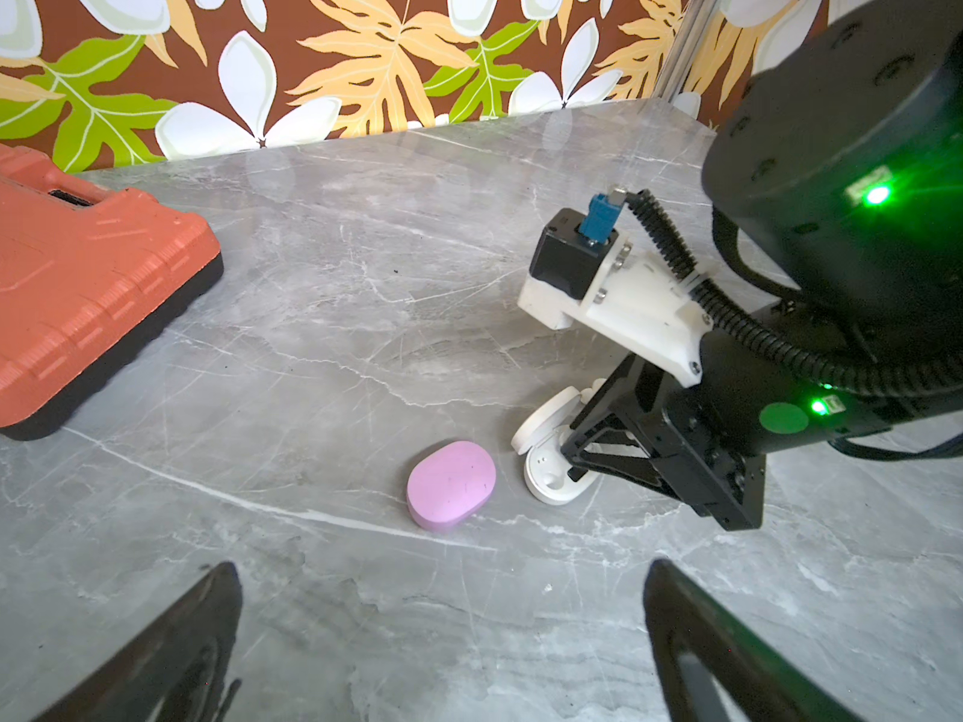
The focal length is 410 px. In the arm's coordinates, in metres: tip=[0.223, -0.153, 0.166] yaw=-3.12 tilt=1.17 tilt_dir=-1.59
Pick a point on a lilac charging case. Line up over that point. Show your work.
Lilac charging case: at (452, 477)
Spot straight below the gripper: (408, 665)
Offset right in the image ≈ 0.023 m
Offset up in the image ≈ 0.087 m
Image right, in the arm's axes = (cos(yaw), sin(yaw)) = (cos(-3.12), sin(-3.12)) = (-1.000, -0.022)
Image up, in the arm's axes = (-sin(yaw), cos(yaw)) = (0.022, -1.000)
Move = offset right × image right + offset up × image up = 0.023 × (-1.000, -0.022) + 0.087 × (0.022, -1.000) = (-0.021, -0.088) m
New position = tip + move = (0.223, -0.153) + (-0.021, -0.088) = (0.202, -0.241) m
Distance to move = √((-0.021)² + (-0.088)²) = 0.090 m
Lined up already (within 0.02 m)? 0.090 ≥ 0.02, so no
